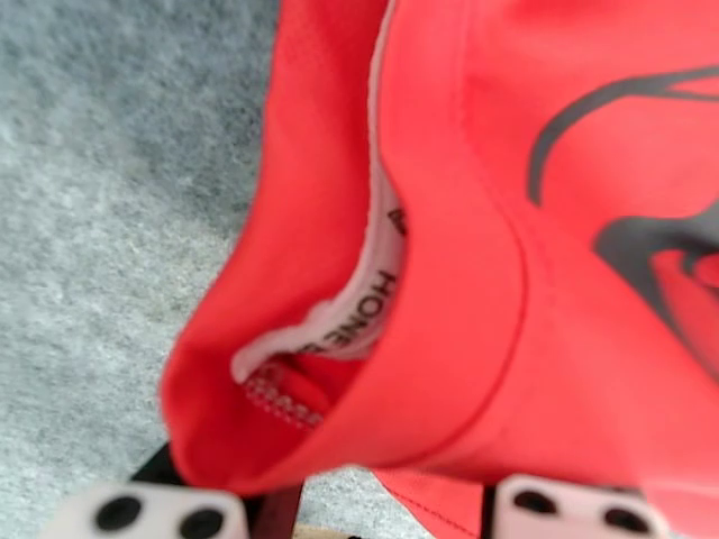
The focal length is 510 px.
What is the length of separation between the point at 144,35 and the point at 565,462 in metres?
0.106

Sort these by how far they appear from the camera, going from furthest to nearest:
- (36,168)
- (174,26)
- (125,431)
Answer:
(125,431) → (36,168) → (174,26)

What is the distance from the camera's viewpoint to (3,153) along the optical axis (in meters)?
0.115

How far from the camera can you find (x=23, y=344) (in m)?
0.158

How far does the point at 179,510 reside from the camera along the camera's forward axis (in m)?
0.070

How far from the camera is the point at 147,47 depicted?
9.7cm

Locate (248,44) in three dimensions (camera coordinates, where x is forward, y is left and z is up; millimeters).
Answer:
(96, 21, 43)

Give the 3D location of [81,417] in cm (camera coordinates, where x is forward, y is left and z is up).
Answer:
(18.2, 9.9, -5.2)

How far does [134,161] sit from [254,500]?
0.077m

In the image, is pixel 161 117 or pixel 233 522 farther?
pixel 161 117

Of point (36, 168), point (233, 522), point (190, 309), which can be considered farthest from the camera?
point (190, 309)

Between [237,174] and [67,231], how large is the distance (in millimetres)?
49

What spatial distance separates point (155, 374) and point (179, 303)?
0.115 feet

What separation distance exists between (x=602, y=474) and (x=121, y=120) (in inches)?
4.44

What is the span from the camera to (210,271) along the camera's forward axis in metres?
0.133

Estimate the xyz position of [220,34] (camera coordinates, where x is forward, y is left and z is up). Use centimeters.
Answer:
(9.5, 2.6, 4.4)

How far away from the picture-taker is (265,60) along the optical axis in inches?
3.84

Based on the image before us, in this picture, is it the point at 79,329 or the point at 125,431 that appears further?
the point at 125,431

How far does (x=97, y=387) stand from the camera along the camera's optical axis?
6.70 inches

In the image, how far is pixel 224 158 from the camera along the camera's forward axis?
11.1 centimetres

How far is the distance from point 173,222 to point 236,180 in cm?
2.1

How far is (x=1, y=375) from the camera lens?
0.169 metres

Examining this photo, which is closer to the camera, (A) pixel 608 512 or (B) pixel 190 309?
(A) pixel 608 512
